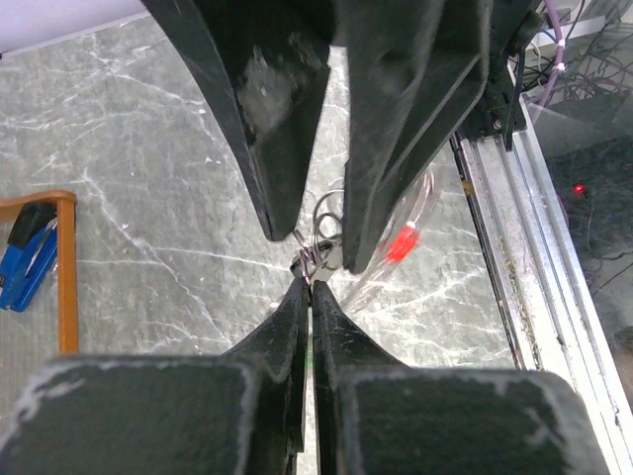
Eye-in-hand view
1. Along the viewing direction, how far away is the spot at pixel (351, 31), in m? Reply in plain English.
The distance between the lens and the spot at pixel (351, 31) is 0.073 m.
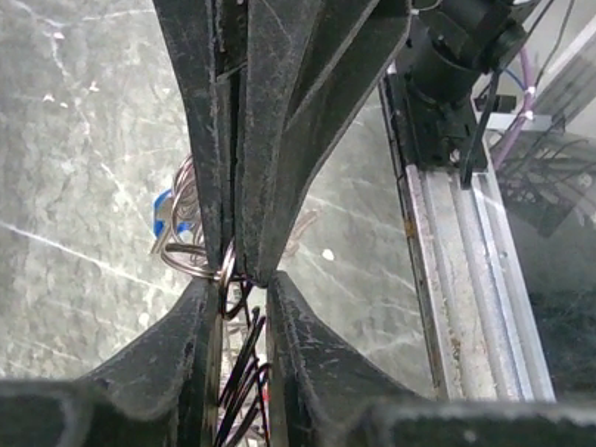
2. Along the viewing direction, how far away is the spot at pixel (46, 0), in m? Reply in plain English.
The distance between the lens and the spot at pixel (46, 0) is 0.559 m.
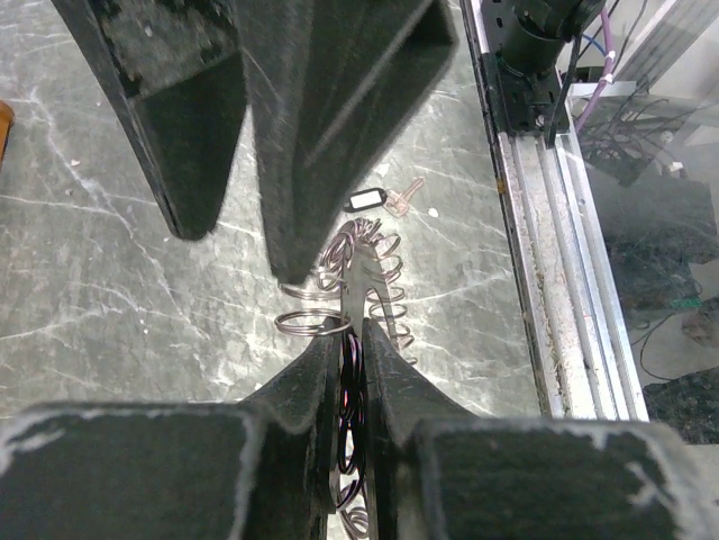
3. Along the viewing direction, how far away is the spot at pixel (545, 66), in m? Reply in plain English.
The distance between the lens and the spot at pixel (545, 66) is 0.482 m.
